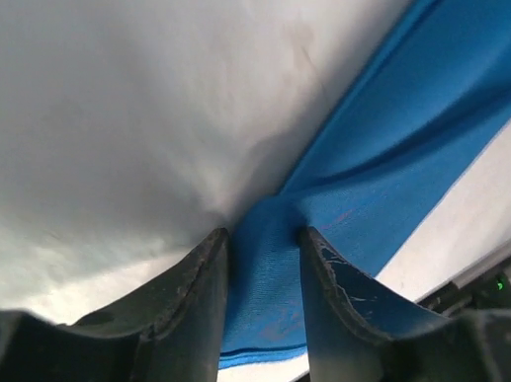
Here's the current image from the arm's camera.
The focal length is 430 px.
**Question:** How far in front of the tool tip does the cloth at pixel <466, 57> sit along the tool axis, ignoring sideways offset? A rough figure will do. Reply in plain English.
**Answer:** The axial distance from the jaws to the cloth at pixel <466, 57> is 0.04m.

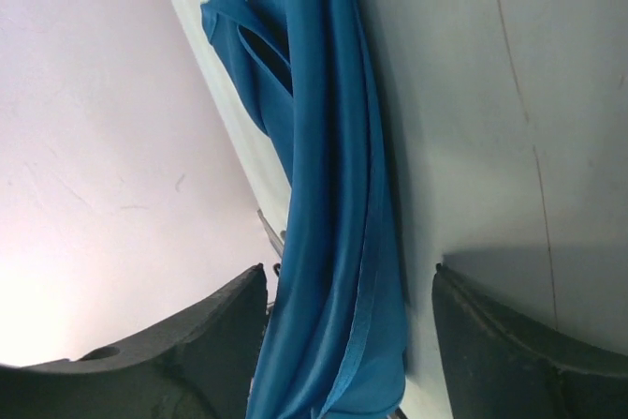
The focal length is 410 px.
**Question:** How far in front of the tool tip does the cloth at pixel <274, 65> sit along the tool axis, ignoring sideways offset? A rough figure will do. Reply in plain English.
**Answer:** The axial distance from the jaws to the cloth at pixel <274, 65> is 0.10m.

